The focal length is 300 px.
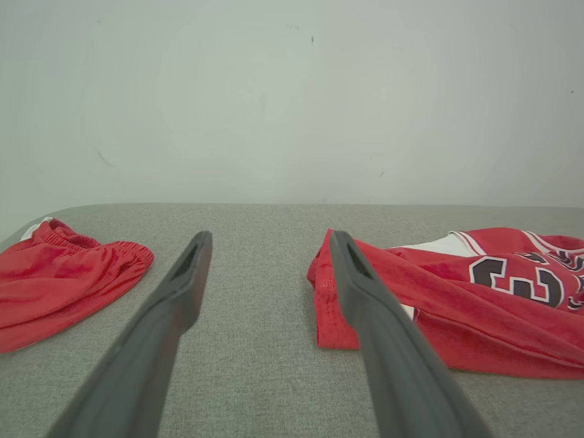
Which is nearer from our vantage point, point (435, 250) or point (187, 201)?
point (435, 250)

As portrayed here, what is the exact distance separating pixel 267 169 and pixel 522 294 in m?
0.451

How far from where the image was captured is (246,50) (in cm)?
49.8

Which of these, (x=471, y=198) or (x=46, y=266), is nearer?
(x=46, y=266)

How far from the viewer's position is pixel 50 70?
459 mm

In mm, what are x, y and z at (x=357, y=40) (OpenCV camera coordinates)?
(114, -312, 518)

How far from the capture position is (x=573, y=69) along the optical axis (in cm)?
60.0

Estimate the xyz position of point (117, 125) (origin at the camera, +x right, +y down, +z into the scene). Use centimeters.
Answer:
(-32.4, -17.4, 51.9)

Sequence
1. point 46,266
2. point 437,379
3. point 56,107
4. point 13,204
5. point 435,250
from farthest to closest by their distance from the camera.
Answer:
point 13,204 > point 56,107 > point 435,250 > point 46,266 > point 437,379

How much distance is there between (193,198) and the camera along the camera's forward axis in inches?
23.85

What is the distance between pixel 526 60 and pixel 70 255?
2.649 feet

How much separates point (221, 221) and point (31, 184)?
0.453 m

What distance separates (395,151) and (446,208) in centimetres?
16.7

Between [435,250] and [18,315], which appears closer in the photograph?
[18,315]

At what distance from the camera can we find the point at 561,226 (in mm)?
501

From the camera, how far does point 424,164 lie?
0.650 m

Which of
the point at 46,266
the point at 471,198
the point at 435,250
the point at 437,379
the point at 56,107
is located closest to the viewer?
the point at 437,379

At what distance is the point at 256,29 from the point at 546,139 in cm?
65.1

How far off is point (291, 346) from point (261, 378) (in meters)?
0.035

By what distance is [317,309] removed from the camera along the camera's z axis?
0.243 metres

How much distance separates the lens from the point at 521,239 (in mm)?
371

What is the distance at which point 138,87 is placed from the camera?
49.6cm

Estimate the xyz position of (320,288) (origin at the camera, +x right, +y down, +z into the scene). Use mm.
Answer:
(22, 56, 247)
